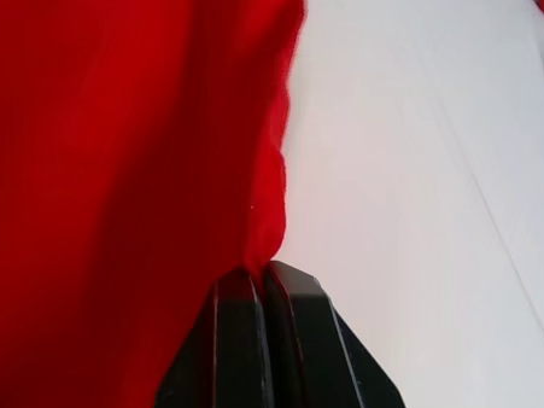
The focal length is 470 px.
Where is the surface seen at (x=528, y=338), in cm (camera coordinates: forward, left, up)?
(24.1, -12.8, -6.8)

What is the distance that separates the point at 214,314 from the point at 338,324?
0.73 inches

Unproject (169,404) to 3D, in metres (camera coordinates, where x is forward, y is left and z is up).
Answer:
(0.058, 0.013, -0.026)

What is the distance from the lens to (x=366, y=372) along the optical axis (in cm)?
6.4

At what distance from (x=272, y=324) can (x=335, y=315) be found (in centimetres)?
1.0

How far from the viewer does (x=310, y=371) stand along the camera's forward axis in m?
0.061

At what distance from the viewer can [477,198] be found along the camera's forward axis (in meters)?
0.264

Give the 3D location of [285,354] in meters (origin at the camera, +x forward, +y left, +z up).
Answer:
(0.065, -0.002, -0.021)

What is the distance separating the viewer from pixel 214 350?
2.49 inches

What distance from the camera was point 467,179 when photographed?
0.871 feet

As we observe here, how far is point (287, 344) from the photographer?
66mm

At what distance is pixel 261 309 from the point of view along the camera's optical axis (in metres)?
0.073

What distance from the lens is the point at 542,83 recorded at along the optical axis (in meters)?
0.380

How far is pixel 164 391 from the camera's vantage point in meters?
0.060
